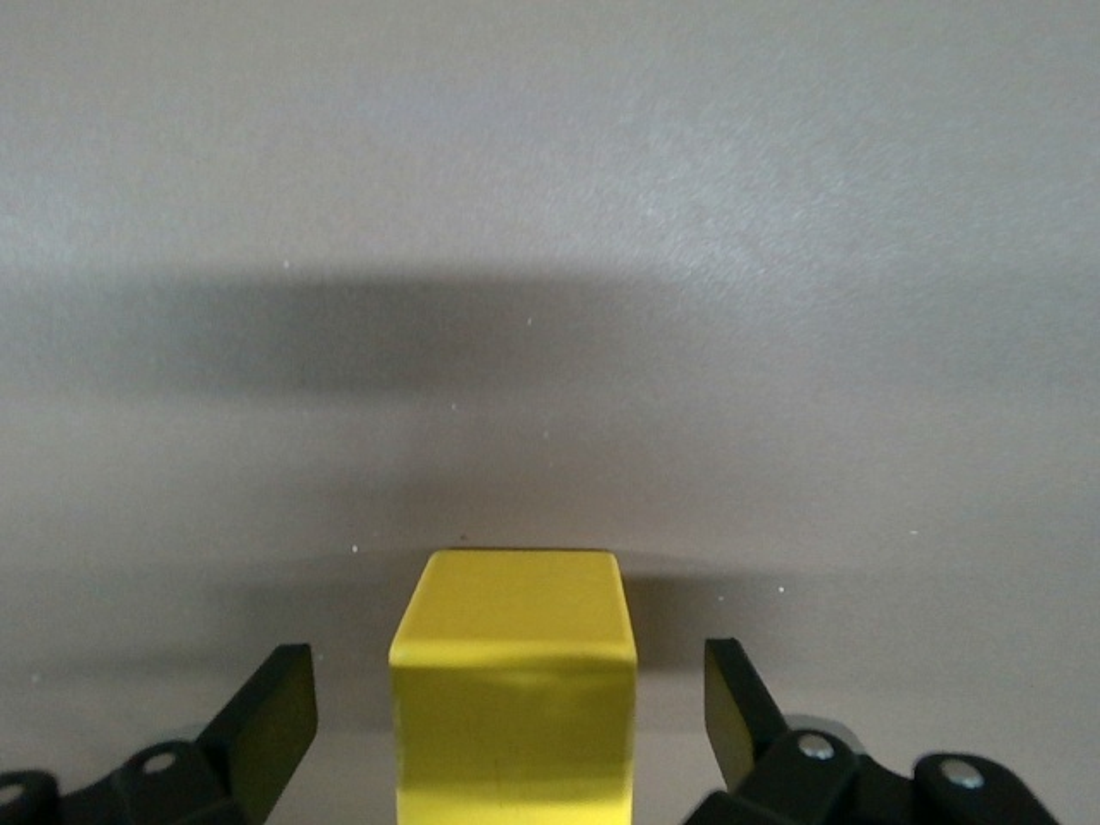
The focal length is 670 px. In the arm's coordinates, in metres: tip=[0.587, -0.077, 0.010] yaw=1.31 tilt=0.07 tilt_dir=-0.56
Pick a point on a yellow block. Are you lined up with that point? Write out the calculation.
Yellow block: pixel (513, 660)
Spot straight below the gripper: (510, 657)
Offset right in the image ≈ 0.003 m
Offset up in the image ≈ 0.018 m
Image right, in the arm's axes = (cos(yaw), sin(yaw)) = (cos(1.31), sin(1.31)) = (0.258, 0.966)
Image up, in the arm's axes = (-sin(yaw), cos(yaw)) = (-0.966, 0.258)
Move = offset right × image right + offset up × image up = 0.003 × (0.258, 0.966) + 0.018 × (-0.966, 0.258) = (-0.017, 0.008) m
Goal = tip + move = (0.587, -0.077) + (-0.017, 0.008) = (0.570, -0.069) m
Distance to move = √((-0.017)² + 0.008²) = 0.019 m
Lined up (within 0.02 m)? 0.019 < 0.02, so yes
